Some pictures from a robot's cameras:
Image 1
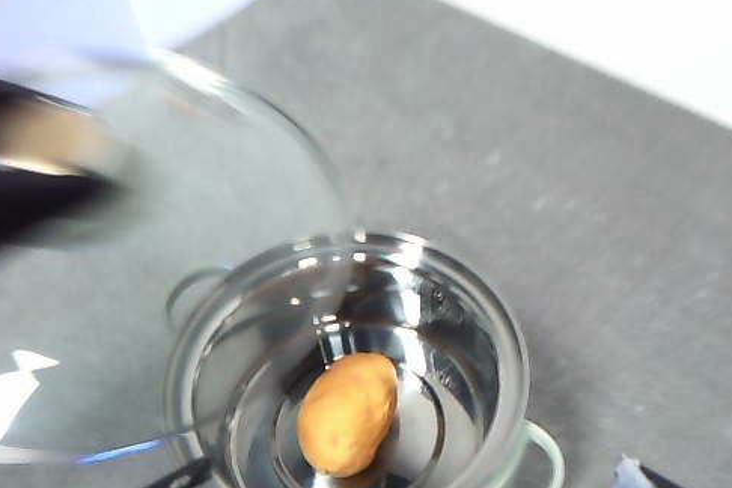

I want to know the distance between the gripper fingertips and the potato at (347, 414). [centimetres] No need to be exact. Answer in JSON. {"estimate_cm": 33}
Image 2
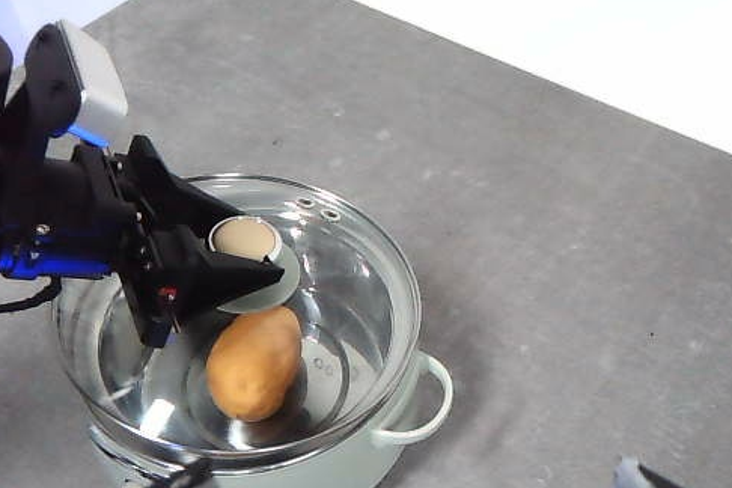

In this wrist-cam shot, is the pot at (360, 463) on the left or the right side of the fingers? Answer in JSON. {"estimate": "left"}
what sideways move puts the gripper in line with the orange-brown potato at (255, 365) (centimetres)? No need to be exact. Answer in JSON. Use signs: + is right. {"right_cm": -12}
